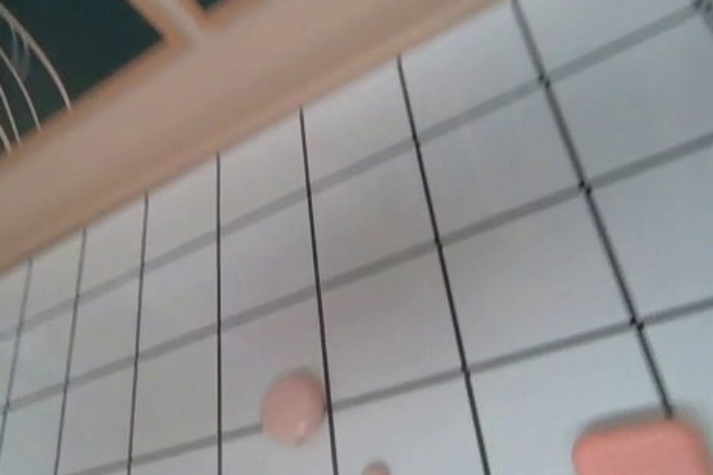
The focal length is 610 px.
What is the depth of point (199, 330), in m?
0.542
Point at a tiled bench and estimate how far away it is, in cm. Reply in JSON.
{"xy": [530, 179], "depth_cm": 41.4}
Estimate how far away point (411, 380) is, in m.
0.407
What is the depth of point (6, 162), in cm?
66.7
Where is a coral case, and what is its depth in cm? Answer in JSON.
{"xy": [642, 468], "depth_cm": 29.6}
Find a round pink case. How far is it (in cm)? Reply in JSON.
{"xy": [292, 407], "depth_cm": 43.6}
